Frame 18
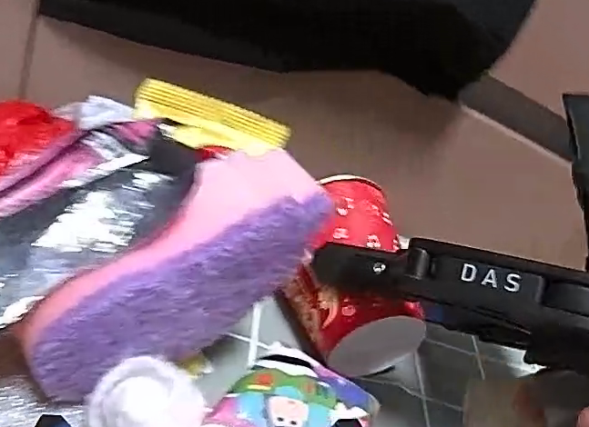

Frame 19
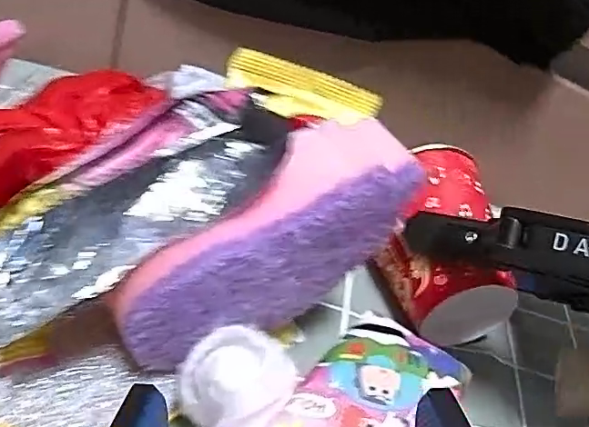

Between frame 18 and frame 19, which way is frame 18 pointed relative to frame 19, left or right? right
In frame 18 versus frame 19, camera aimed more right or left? right
